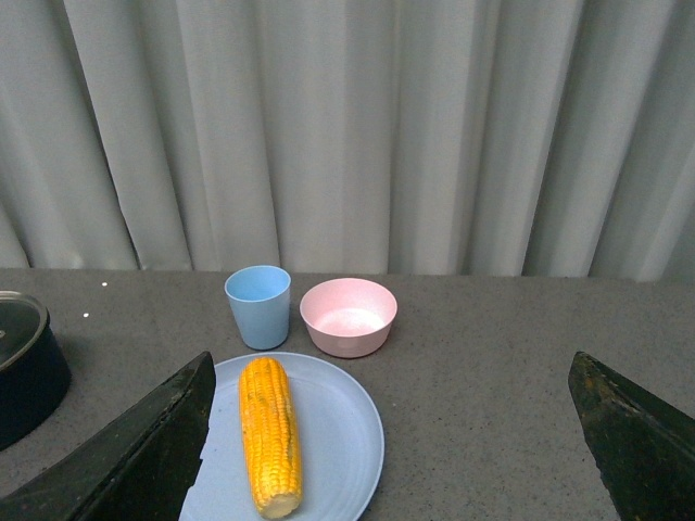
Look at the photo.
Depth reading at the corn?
369 mm
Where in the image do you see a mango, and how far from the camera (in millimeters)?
No mango in view, so I can't say.
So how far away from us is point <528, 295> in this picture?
627 mm
